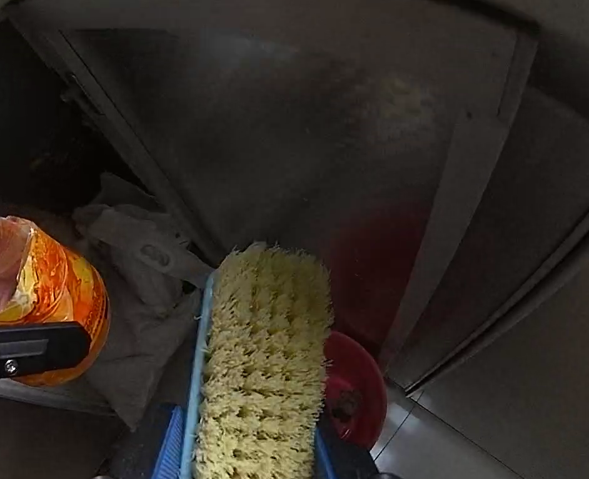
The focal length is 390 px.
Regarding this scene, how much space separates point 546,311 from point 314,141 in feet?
0.533

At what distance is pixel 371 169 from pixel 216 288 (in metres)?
0.113

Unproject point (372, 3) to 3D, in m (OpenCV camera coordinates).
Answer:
(0.022, -0.063, 0.086)

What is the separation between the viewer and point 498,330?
0.246 m

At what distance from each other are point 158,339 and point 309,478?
0.629 meters

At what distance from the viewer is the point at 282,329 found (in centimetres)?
10.7

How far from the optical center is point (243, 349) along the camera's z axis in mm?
102

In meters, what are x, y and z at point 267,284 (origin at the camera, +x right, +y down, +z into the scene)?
(-0.008, 0.013, 0.111)

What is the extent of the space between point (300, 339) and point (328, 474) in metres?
0.040

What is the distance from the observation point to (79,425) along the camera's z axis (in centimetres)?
50.9

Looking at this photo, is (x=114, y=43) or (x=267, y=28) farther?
(x=114, y=43)

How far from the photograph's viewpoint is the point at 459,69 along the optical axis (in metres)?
0.089

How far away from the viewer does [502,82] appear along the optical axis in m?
0.082

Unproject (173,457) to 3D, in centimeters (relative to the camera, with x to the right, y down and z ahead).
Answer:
(-3.3, 6.0, 8.9)

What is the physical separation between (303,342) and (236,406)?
27 mm

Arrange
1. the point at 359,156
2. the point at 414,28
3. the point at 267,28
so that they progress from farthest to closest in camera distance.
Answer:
1. the point at 359,156
2. the point at 267,28
3. the point at 414,28

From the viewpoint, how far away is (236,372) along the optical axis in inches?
3.88

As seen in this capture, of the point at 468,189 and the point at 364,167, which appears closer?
the point at 468,189

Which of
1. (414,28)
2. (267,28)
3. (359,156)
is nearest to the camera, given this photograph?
(414,28)

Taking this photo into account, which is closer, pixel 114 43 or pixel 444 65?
pixel 444 65

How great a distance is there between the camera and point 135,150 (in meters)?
0.395

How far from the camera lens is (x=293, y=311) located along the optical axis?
11.1 centimetres
